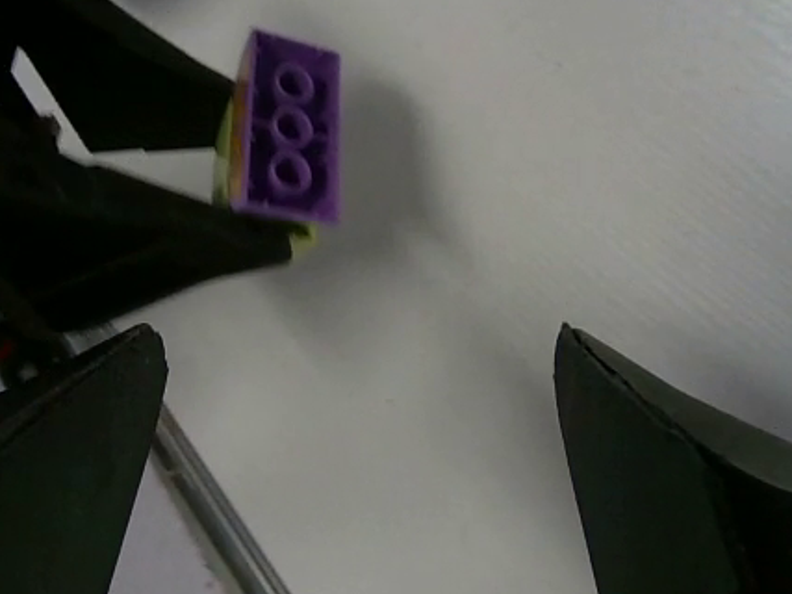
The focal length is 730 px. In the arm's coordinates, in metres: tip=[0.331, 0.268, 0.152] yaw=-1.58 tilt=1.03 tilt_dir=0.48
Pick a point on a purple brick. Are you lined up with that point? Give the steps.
Purple brick: at (284, 156)
Going straight down, the gripper lands at: (609, 300)
Error right in the image: about -0.069 m
Error up in the image: about 0.046 m
Image right, in the arm's axes = (cos(yaw), sin(yaw)) = (cos(-1.58), sin(-1.58)) = (-0.009, -1.000)
Image up, in the arm's axes = (-sin(yaw), cos(yaw)) = (1.000, -0.009)
Move = error right * image right + error up * image up = -0.069 * (-0.009, -1.000) + 0.046 * (1.000, -0.009) = (0.047, 0.069) m
New position = tip + move = (0.331, 0.268) + (0.047, 0.069) = (0.378, 0.337) m
Length of the move = sqrt(0.047^2 + 0.069^2) = 0.083 m
Lined up (within 0.02 m)? 0.083 >= 0.02, so no
